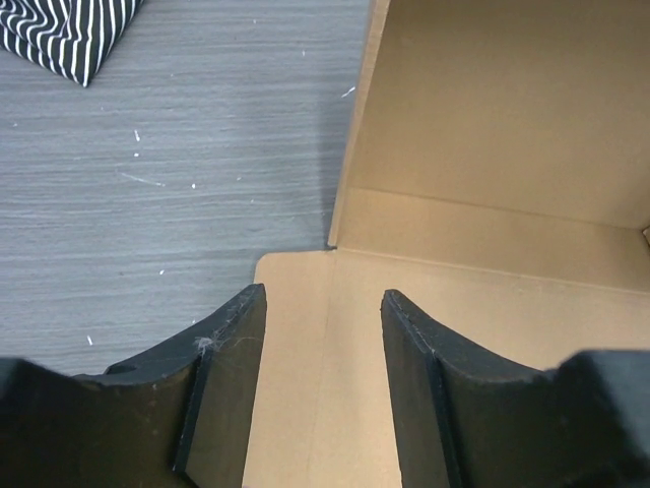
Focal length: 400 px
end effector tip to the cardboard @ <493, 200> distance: 0.224m
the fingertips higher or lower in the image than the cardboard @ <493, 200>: lower
